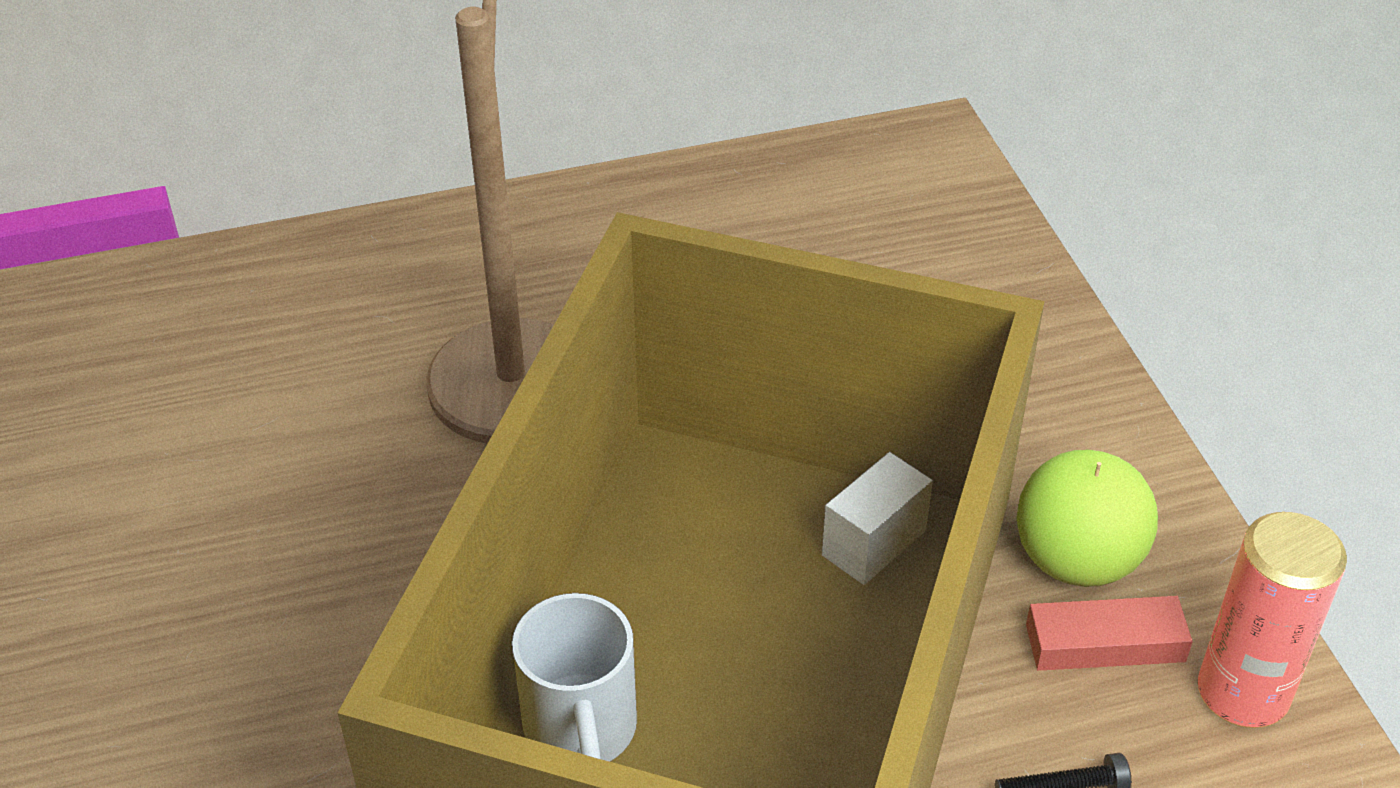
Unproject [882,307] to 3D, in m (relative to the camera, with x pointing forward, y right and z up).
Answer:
(1.049, 0.107, 0.051)

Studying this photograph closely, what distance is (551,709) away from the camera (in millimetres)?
963

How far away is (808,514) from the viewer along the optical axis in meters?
1.133

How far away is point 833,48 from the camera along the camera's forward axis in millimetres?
2853

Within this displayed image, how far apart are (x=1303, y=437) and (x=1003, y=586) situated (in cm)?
129.4

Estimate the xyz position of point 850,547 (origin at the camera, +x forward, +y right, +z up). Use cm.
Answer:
(108.1, 9.1, -9.3)

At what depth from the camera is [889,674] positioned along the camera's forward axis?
41.19 inches

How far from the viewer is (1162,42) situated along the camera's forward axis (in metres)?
2.863

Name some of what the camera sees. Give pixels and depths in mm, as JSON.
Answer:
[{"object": "mug", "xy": [575, 657], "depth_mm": 1030}]

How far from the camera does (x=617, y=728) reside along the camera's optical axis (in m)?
0.990

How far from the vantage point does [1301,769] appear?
1.004m

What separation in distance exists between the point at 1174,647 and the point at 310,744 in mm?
500

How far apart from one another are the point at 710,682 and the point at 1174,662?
0.897ft

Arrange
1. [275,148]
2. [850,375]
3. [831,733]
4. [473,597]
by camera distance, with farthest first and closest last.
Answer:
[275,148] > [850,375] > [831,733] > [473,597]

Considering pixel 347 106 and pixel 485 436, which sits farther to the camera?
pixel 347 106

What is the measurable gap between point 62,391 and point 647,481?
0.408 m

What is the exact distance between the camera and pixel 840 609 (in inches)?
42.51

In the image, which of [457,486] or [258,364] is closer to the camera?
[457,486]
